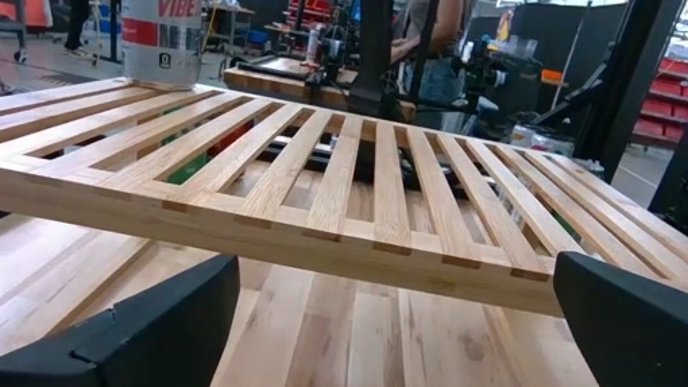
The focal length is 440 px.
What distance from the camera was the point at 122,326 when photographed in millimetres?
69

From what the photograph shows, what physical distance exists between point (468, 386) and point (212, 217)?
0.268 metres

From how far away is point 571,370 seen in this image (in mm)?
373

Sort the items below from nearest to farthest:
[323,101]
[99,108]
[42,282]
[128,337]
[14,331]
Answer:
[128,337] → [99,108] → [14,331] → [42,282] → [323,101]

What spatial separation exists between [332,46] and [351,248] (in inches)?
65.71

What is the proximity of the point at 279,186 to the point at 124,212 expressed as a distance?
6.5cm

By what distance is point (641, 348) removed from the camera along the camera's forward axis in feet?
0.251

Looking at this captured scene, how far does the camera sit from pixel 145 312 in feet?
0.243

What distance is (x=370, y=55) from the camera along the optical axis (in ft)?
2.171

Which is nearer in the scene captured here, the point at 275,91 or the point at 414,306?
the point at 414,306

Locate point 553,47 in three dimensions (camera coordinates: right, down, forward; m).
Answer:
(2.156, -1.496, 4.394)

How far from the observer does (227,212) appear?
166 mm

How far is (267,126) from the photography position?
293 millimetres

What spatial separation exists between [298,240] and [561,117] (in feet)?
2.239

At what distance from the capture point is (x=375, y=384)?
327 millimetres

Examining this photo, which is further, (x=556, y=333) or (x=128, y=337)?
(x=556, y=333)

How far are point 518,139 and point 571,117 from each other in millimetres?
177

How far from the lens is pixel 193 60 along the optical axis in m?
0.361

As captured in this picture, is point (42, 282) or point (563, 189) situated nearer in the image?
point (563, 189)

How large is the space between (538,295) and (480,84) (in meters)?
1.805

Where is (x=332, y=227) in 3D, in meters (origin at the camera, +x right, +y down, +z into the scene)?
(-0.004, 0.013, 0.171)

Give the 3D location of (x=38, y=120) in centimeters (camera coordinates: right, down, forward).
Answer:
(-15.7, -3.7, 22.9)

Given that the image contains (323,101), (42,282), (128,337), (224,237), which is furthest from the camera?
(323,101)
